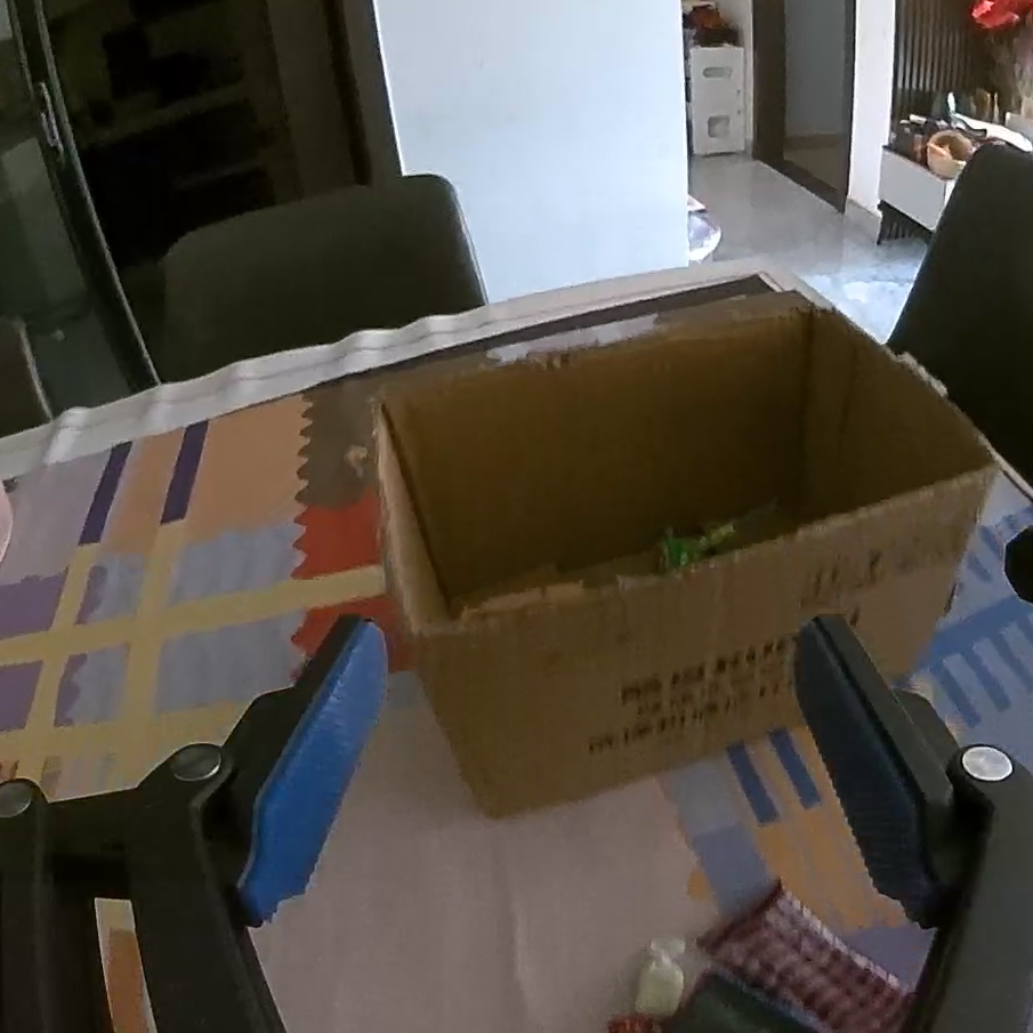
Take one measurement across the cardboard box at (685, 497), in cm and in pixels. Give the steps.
Actual span ≈ 19.4 cm
Edge pixels: (649, 335), (740, 738)
Apparent span = √((740 - 649)² + (738 - 335)²) = 413 px
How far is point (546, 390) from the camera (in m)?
0.330
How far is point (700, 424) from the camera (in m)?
0.367
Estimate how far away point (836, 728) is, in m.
0.092
